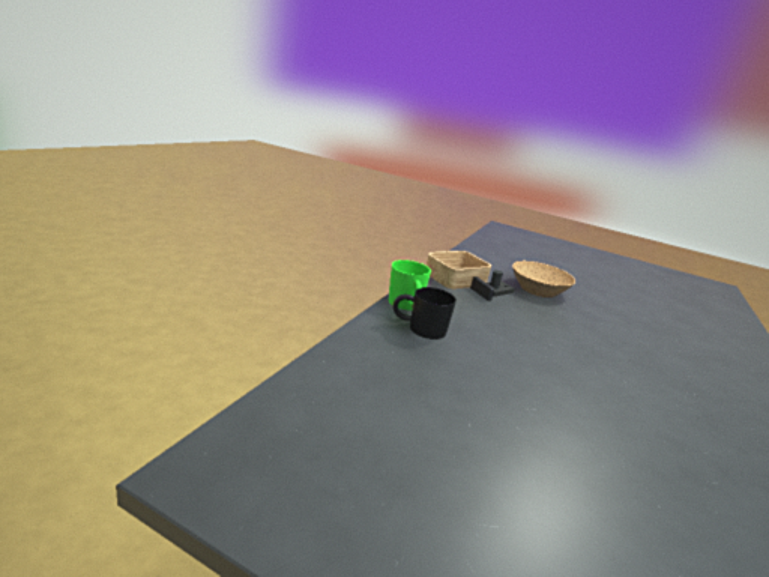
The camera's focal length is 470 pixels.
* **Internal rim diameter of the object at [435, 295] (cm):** 6.9 cm
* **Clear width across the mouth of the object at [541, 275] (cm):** 13.6 cm
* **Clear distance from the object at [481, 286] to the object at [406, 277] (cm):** 15.3 cm
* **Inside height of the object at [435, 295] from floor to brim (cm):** 5.9 cm
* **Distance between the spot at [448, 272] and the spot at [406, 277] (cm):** 18.1 cm
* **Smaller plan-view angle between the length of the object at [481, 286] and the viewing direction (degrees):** 30°
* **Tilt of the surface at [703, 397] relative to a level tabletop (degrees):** 0°
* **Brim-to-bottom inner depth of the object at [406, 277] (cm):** 7.0 cm
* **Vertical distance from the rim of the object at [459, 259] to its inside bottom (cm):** 4.1 cm
